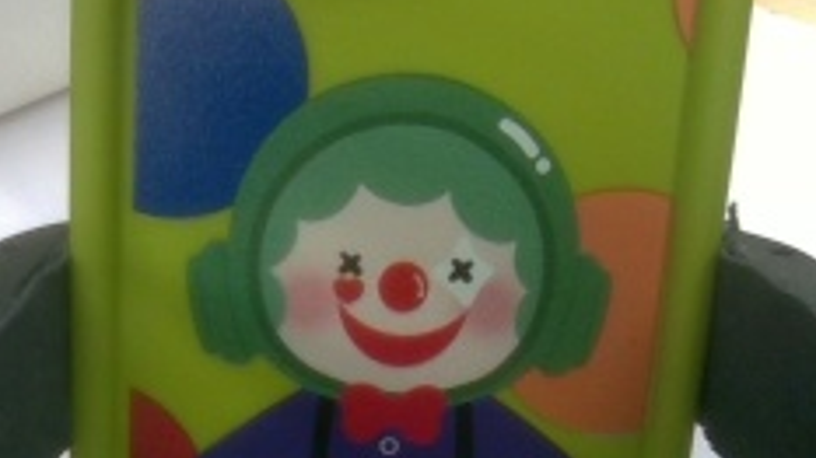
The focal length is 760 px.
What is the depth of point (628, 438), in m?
0.08
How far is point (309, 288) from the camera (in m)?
0.08
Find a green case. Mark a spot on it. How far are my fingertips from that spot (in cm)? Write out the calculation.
Where the fingertips would meet: at (374, 253), depth ≈ 11.2 cm
Green case: at (411, 50), depth ≈ 7.7 cm
Ahead = object depth − fingertip depth = 7.7 − 11.2 = -3.5 cm
Right of the fingertips ≈ 0.1 cm
Down from the fingertips ≈ -2.3 cm
Distance = √(ahead² + right² + down²) = √((-3.5)² + 0.1² + (-2.3)²) = 4.2 cm
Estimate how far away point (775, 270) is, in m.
0.08
